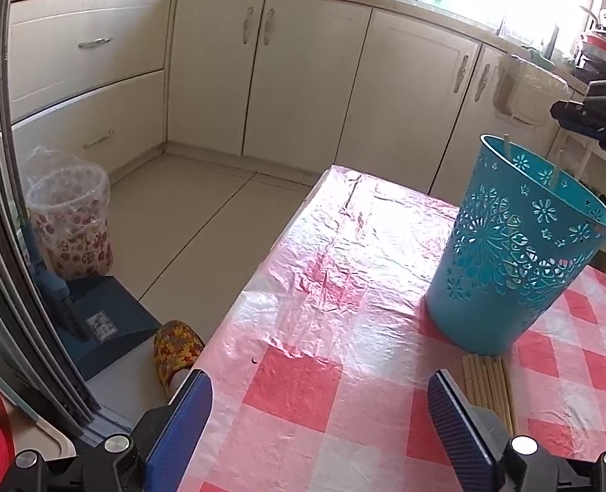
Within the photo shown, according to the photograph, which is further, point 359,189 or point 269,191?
point 269,191

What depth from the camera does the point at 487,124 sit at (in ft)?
3.365

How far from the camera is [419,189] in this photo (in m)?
1.247

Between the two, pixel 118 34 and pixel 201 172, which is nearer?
pixel 118 34

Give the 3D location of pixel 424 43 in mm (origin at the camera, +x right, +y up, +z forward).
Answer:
(385, 680, 951)

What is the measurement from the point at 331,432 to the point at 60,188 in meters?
0.905

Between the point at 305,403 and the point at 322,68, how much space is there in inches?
45.19

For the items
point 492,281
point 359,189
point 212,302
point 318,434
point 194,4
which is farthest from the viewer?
point 194,4

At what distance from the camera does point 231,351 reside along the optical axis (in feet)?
0.734

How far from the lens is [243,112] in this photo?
4.139 ft

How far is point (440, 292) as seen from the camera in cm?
28.2

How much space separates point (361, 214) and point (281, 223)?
2.528ft

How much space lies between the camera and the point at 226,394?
7.77 inches

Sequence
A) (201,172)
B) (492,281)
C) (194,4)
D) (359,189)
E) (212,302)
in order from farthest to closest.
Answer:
1. (201,172)
2. (194,4)
3. (212,302)
4. (359,189)
5. (492,281)

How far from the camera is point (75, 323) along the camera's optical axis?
0.486 m

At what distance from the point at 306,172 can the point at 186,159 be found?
0.547 meters

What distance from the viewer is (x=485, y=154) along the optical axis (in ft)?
0.721

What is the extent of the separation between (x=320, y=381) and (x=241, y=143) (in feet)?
4.123

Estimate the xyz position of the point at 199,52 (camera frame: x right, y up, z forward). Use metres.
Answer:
(-0.403, 0.759, 1.148)

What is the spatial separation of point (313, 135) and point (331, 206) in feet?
3.021

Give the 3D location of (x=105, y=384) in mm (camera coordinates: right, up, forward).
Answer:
(-421, -276, 597)

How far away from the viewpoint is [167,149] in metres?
1.432

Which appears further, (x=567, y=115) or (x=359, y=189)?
(x=359, y=189)
